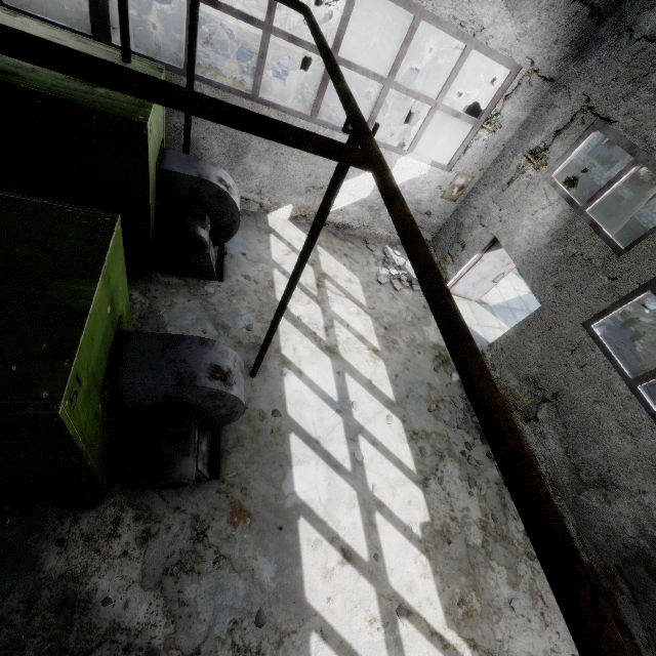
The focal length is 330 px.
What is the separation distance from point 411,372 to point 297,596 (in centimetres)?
476

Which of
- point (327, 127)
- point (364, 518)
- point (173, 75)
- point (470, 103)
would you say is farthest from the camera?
point (470, 103)

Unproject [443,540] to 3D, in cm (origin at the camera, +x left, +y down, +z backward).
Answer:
(-198, 364, -562)

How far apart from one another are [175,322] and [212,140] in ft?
14.0

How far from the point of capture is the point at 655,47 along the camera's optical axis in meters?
5.86

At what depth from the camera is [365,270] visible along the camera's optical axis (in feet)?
30.6

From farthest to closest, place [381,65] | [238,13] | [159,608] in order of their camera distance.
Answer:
1. [381,65]
2. [238,13]
3. [159,608]

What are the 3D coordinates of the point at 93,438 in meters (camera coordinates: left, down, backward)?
(2.17, 1.02, -3.04)

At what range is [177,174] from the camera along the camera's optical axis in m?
5.67

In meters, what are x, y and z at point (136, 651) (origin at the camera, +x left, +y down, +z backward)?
(2.10, 3.56, -3.61)

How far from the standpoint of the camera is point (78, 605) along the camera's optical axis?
12.0ft

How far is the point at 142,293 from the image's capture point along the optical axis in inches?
245

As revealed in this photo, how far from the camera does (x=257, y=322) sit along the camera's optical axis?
6840mm

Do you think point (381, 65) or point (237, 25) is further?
point (381, 65)

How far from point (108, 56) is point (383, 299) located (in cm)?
703

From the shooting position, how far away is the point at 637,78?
607 cm

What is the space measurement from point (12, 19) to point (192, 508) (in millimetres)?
7178

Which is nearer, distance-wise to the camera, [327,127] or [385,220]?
[327,127]

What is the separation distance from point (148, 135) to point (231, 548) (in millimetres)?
5691

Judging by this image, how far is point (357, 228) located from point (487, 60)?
5.35 metres

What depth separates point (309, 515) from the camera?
506 centimetres

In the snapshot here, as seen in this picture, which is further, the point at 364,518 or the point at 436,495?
the point at 436,495

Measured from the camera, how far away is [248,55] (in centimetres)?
1627
